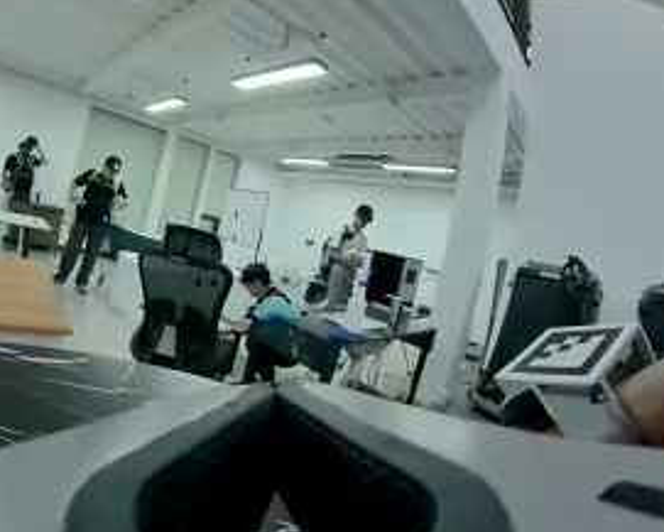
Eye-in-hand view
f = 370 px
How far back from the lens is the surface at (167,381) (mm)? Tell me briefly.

From the lens, the surface at (167,381) is about 464 millimetres away.

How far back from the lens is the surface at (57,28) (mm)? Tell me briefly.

From the lens, the surface at (57,28) is about 2949 millimetres away.

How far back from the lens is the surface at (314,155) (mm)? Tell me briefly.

From the lens, the surface at (314,155) is about 5601 millimetres away.

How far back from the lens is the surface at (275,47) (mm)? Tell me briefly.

From the lens, the surface at (275,47) is about 3208 millimetres away.

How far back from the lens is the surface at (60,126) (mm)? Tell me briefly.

From the lens, the surface at (60,126) is about 4318 millimetres away.

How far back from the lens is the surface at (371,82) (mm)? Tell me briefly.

From the lens, the surface at (371,82) is about 3708 millimetres away.

